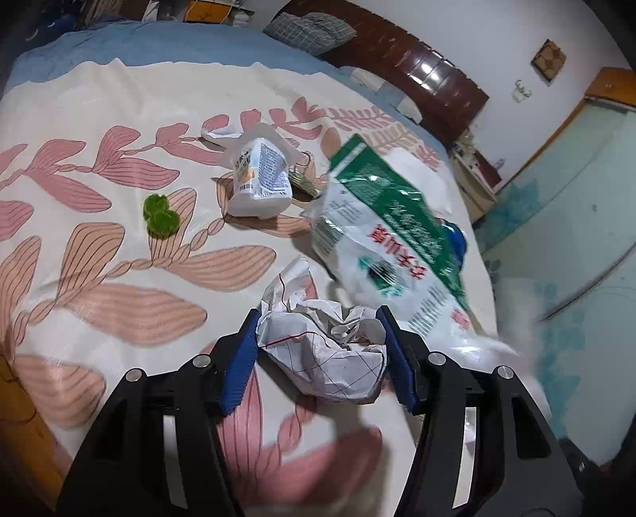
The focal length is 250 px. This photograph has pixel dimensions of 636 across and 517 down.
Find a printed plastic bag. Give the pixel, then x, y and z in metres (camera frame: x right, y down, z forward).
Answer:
[381,234], at (0.041, -0.014, 0.155)

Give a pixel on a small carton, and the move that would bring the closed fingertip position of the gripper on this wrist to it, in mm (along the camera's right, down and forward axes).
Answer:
(260, 179), offset (-42, -91, 42)

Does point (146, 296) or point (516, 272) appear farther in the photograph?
point (516, 272)

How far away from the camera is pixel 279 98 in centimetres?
42.8

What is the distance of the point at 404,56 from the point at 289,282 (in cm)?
204.2

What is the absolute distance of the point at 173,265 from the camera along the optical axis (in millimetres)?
132

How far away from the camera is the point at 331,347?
0.092m

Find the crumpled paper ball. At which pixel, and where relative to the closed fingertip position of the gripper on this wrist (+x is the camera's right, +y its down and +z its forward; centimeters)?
[322,353], offset (0.2, 0.3, -4.2)

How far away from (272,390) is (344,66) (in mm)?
1806

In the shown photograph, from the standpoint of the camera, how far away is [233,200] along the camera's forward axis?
0.559 ft

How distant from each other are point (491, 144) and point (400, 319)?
2.148 metres

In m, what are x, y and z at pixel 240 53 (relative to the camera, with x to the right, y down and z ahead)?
(-0.273, -0.715, 0.610)

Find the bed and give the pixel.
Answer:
[99, 119]

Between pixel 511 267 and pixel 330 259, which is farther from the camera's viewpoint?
pixel 511 267

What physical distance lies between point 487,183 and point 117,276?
203.0cm

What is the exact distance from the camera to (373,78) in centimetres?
132.1

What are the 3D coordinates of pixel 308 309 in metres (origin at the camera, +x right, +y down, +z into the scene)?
(-0.004, 0.024, 0.108)

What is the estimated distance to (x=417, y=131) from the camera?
1.144 meters

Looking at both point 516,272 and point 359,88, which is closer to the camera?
point 516,272

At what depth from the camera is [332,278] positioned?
171mm

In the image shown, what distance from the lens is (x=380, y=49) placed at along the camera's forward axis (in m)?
1.320
